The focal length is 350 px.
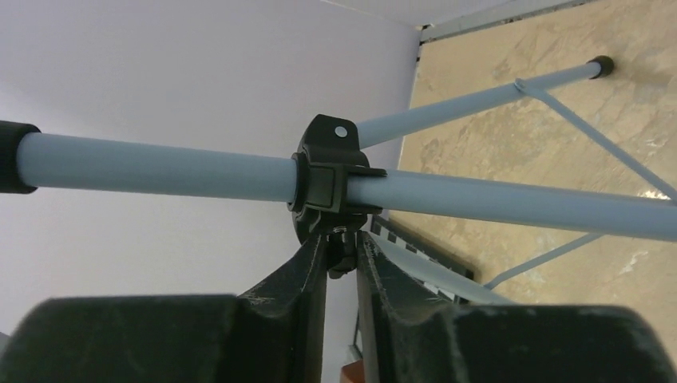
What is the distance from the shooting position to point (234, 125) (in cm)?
62.4

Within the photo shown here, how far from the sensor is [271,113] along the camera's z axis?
0.638 m

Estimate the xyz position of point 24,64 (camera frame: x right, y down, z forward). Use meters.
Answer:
(-0.471, -0.194, 0.505)

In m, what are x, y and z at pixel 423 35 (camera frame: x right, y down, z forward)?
(0.149, -0.306, 0.656)

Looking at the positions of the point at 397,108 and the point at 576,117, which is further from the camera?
the point at 397,108

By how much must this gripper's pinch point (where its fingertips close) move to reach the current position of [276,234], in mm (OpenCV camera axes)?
(-137, 51, 557)

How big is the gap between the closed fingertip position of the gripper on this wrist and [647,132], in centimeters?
30.4

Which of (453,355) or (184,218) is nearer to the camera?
(453,355)

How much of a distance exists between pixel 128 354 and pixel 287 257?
0.712 meters

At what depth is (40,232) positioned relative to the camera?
57.1cm

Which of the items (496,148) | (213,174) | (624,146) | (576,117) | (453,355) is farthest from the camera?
(496,148)

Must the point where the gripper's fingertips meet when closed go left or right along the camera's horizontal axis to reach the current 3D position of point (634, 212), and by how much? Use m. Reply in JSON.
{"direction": "right", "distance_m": 0.109}

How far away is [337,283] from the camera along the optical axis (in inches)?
30.36

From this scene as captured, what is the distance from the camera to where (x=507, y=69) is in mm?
440

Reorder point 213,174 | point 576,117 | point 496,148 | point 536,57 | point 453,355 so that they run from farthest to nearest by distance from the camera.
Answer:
point 496,148, point 536,57, point 576,117, point 213,174, point 453,355

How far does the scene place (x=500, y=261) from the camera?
42.9cm

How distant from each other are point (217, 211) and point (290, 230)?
14.7 cm

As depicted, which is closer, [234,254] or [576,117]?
[576,117]

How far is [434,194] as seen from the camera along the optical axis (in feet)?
0.422

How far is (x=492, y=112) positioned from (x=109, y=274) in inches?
27.29

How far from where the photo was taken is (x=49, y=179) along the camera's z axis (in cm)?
11.3

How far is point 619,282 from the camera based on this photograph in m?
0.302

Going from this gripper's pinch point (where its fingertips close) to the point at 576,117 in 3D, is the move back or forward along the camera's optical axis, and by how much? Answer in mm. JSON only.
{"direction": "forward", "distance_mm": 188}

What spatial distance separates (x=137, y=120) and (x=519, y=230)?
60.0 cm

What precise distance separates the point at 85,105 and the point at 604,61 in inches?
27.18

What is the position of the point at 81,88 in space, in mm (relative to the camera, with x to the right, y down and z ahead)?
(-412, -169, 536)
